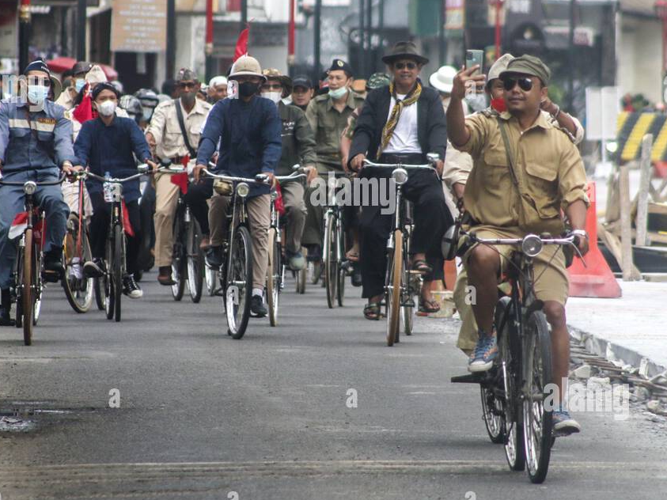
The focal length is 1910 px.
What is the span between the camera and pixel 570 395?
1060cm

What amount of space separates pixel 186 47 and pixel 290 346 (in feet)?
125

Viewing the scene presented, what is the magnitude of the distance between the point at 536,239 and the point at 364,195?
5898mm

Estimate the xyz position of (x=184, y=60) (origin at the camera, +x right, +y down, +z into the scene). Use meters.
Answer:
(-3.96, -5.04, 50.71)

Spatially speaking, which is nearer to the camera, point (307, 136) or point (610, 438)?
point (610, 438)

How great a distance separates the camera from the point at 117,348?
12.5 meters

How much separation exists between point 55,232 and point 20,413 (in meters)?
3.76

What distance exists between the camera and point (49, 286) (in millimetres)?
18502

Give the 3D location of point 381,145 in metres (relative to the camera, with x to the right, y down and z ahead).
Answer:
(0.35, -0.75, 13.69)

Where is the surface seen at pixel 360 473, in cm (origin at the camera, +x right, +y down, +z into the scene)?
(11, 94, 801)

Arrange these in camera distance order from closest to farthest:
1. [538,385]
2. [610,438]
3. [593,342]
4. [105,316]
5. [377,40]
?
[538,385] < [610,438] < [593,342] < [105,316] < [377,40]

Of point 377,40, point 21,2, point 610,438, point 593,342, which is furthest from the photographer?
point 377,40

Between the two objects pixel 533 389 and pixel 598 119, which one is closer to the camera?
pixel 533 389

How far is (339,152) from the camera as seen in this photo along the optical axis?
17.0 metres

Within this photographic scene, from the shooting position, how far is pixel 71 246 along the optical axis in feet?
47.6

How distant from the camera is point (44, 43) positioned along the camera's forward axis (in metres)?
38.3

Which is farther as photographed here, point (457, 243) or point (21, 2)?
point (21, 2)

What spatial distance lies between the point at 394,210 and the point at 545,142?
205 inches

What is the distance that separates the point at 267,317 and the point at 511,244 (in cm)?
709

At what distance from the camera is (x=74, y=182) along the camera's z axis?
14.7 m

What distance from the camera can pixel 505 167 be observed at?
8.35 m

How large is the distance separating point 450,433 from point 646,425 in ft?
3.61

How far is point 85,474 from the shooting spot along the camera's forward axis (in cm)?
796
